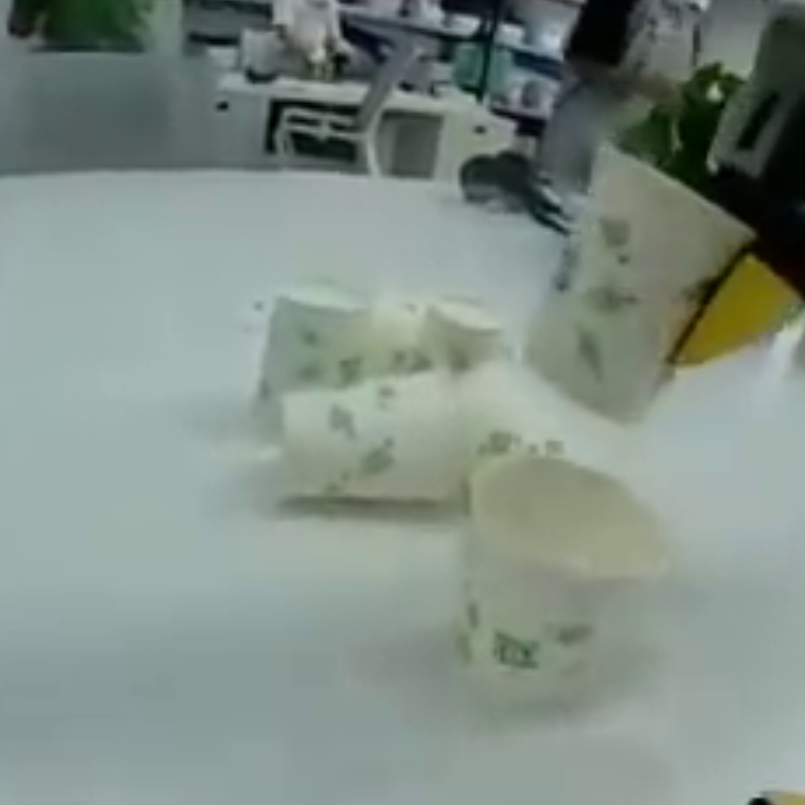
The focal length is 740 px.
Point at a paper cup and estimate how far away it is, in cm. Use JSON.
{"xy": [561, 544], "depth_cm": 25.7}
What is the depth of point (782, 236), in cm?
21.1
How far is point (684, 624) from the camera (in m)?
0.35
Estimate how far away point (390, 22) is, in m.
4.69
